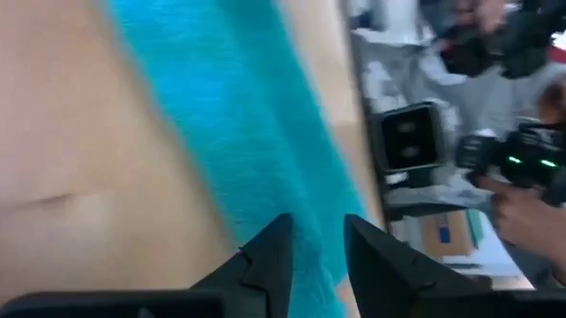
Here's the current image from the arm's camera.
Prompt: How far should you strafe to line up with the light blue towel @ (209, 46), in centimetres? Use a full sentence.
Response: Measured sideways from the fingers, the position of the light blue towel @ (209, 46) is 4.3 centimetres to the left.

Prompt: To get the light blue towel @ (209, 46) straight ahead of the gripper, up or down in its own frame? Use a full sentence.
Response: For pointing at the light blue towel @ (209, 46), the required vertical shift in the gripper frame is up.

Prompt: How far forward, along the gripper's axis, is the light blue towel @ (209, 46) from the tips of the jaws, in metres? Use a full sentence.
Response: The forward distance from the fingertips along the approach axis to the light blue towel @ (209, 46) is 0.034 metres.

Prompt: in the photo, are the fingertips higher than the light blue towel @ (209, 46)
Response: No.

